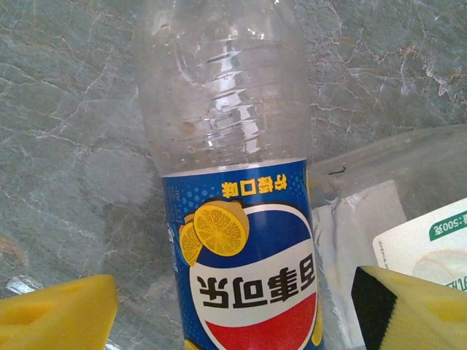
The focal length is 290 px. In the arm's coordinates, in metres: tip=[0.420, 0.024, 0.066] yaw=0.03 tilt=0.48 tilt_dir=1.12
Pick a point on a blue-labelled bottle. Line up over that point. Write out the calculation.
Blue-labelled bottle: pixel (244, 240)
Where the gripper would land: (233, 281)
Gap right in the image ≈ 0.002 m
Gap up in the image ≈ 0.015 m
Image right, in the arm's axes = (cos(yaw), sin(yaw)) = (cos(0.03), sin(0.03)) = (1.000, 0.030)
Image up, in the arm's axes = (-sin(yaw), cos(yaw)) = (-0.030, 1.000)
Move = gap right · image right + gap up · image up = 0.002 · (1.000, 0.030) + 0.015 · (-0.030, 1.000) = (0.002, 0.015) m
Target = tip + move = (0.420, 0.024) + (0.002, 0.015) = (0.422, 0.039) m
Distance to move = √(0.002² + 0.015²) = 0.015 m
Lined up already (within 0.02 m)? 0.015 < 0.02, so yes
